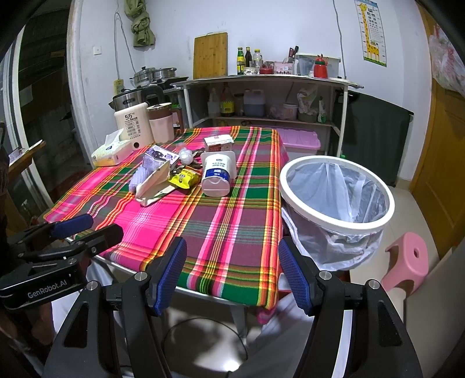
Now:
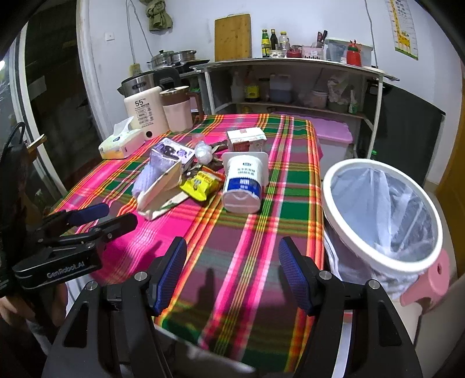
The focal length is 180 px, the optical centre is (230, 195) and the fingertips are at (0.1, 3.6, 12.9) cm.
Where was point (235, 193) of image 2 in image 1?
[210, 179]
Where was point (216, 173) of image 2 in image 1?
[196, 170]
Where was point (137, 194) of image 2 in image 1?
[133, 187]
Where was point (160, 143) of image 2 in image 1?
[151, 149]
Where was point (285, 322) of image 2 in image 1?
[254, 264]
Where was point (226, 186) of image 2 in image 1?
[204, 175]
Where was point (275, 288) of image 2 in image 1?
[243, 241]
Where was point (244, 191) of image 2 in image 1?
[217, 177]
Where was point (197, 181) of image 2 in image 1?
[182, 176]
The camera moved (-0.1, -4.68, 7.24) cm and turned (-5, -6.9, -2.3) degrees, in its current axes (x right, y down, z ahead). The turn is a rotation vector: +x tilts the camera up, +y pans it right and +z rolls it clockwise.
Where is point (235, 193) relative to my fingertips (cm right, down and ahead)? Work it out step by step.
Match in image 1: (210, 179)
Lens distortion: small
Without the rotation = (210, 179) rotated by (5, 6.9, 2.3) degrees = (233, 163)
Shift in y = 163 - 193 = -30 px
Pixels from centre = 163 - 195 = -32 px
Depth = (focal length × move down - pixels from centre × move ahead) / shift = (180 × (-4.68) - (-32) × 7.24) / (-30) = (-842.4 - (-231.68)) / (-30) = -610.72 / (-30) = 20.4 cm
Right of the camera = (x - centre x) × depth / focal length = (235 - 230) × 20.4 / 180 = 0.6 cm
Down from the camera = (y - centre y) × depth / focal length = (193 - 195) × 20.4 / 180 = -0.2 cm
From the fingertips = (right, down, depth) - fingertips = (0.6, -0.2, 20.4) - (0.1, 3.6, 12.9) = (0.5, -3.8, 7.5) cm
Between the fingers? no
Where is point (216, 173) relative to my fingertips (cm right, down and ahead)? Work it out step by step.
Match in image 1: (196, 170)
Lens distortion: small
Without the rotation = (196, 170) rotated by (5, 6.9, 2.3) degrees = (219, 153)
Shift in y = 153 - 173 = -20 px
Pixels from centre = 153 - 195 = -42 px
Depth = (focal length × move down - pixels from centre × move ahead) / shift = (180 × (-4.68) - (-42) × 7.24) / (-20) = (-842.4 - (-304.08)) / (-20) = -538.32 / (-20) = 26.9 cm
Right of the camera ≈ -2.2 cm
Down from the camera ≈ -3.4 cm
From the fingertips = (right, down, depth) - fingertips = (-2.2, -3.4, 26.9) - (0.1, 3.6, 12.9) = (-2.3, -7.0, 14.0) cm
Between the fingers? no
